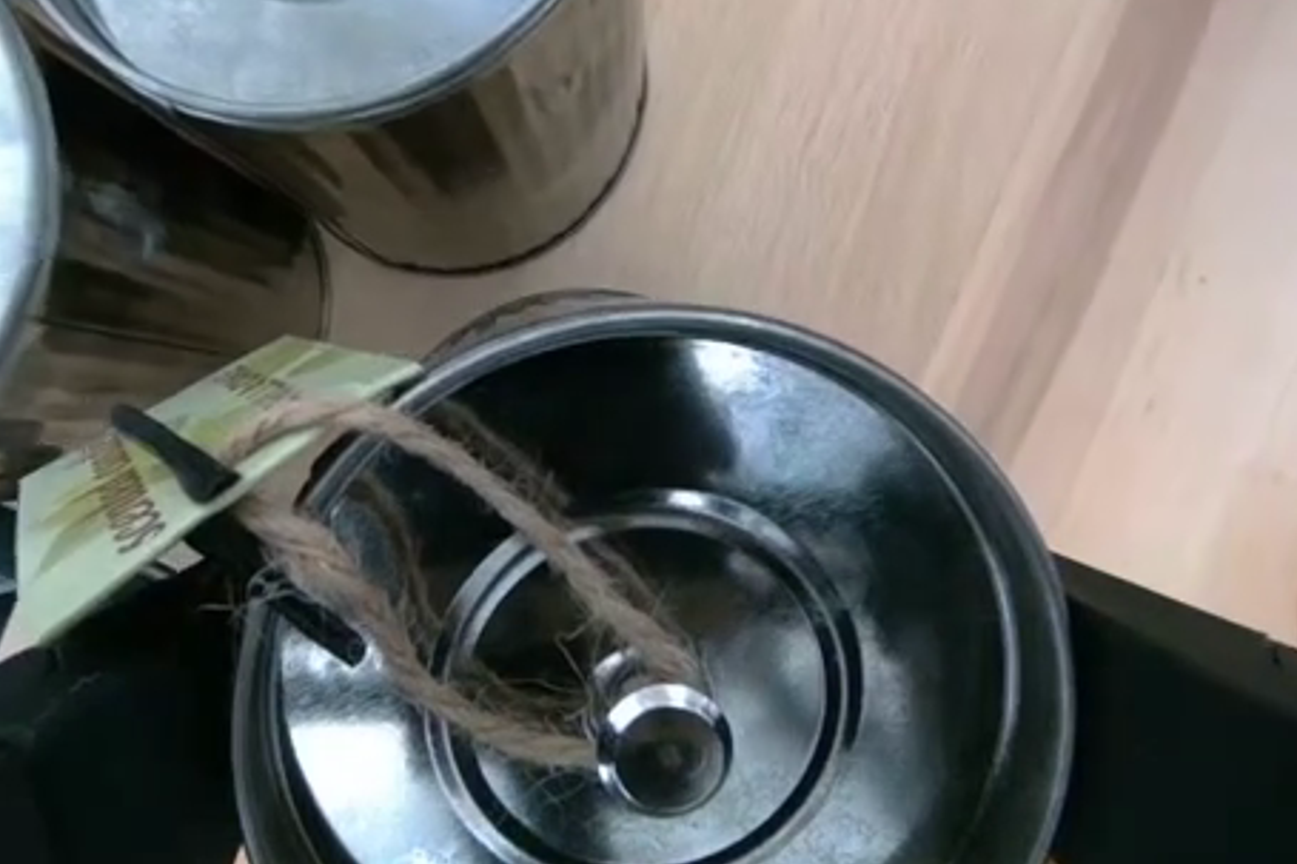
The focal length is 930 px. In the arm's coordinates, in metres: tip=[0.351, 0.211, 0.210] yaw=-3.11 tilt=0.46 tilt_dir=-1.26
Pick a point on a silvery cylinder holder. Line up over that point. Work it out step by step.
Silvery cylinder holder: at (645, 620)
Going straight down, the gripper lands at: (634, 577)
Offset right in the picture ~ 0.002 m
Offset up in the picture ~ -0.002 m
Picture right, in the arm's axes = (cos(yaw), sin(yaw)) = (cos(-3.11), sin(-3.11)) = (-1.000, -0.032)
Picture up, in the arm's axes = (-sin(yaw), cos(yaw)) = (0.032, -1.000)
Move = offset right * picture right + offset up * picture up = 0.002 * (-1.000, -0.032) + (-0.002) * (0.032, -1.000) = (-0.002, 0.002) m
Target = tip + move = (0.351, 0.211) + (-0.002, 0.002) = (0.349, 0.213) m
Length of the move = sqrt((-0.002)**2 + 0.002**2) = 0.003 m
Lined up before moving (within 0.02 m)? 0.003 < 0.02, so yes
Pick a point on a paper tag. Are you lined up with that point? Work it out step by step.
Paper tag: at (143, 511)
Going straight down, the gripper lands at: (634, 577)
Offset right in the picture ~ -0.040 m
Offset up in the picture ~ 0.008 m
Picture right, in the arm's axes = (cos(yaw), sin(yaw)) = (cos(-3.11), sin(-3.11)) = (-1.000, -0.032)
Picture up, in the arm's axes = (-sin(yaw), cos(yaw)) = (0.032, -1.000)
Move = offset right * picture right + offset up * picture up = -0.040 * (-1.000, -0.032) + 0.008 * (0.032, -1.000) = (0.040, -0.007) m
Target = tip + move = (0.351, 0.211) + (0.040, -0.007) = (0.391, 0.204) m
Length of the move = sqrt(0.040**2 + (-0.007)**2) = 0.041 m
Lined up (within 0.02 m)? 0.041 >= 0.02, so no
